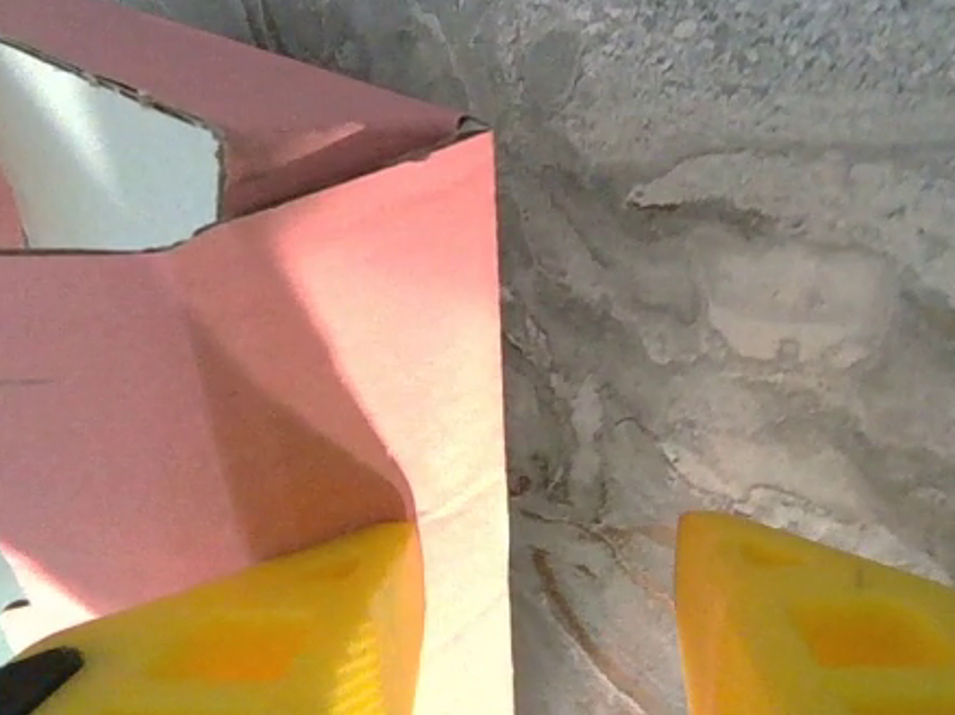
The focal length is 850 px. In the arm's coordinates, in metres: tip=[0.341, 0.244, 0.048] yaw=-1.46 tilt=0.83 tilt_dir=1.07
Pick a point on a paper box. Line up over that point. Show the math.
Paper box: at (225, 361)
Where the gripper would land: (698, 492)
Error right in the picture ~ -0.007 m
Error up in the picture ~ 0.025 m
Picture right, in the arm's axes = (cos(yaw), sin(yaw)) = (cos(-1.46), sin(-1.46)) = (0.111, -0.994)
Picture up, in the arm's axes = (-sin(yaw), cos(yaw)) = (0.994, 0.111)
Move = error right * picture right + error up * picture up = -0.007 * (0.111, -0.994) + 0.025 * (0.994, 0.111) = (0.024, 0.010) m
Goal = tip + move = (0.341, 0.244) + (0.024, 0.010) = (0.365, 0.254) m
Distance to move = sqrt(0.024**2 + 0.010**2) = 0.026 m
Lined up before moving (within 0.02 m)? 0.026 >= 0.02, so no
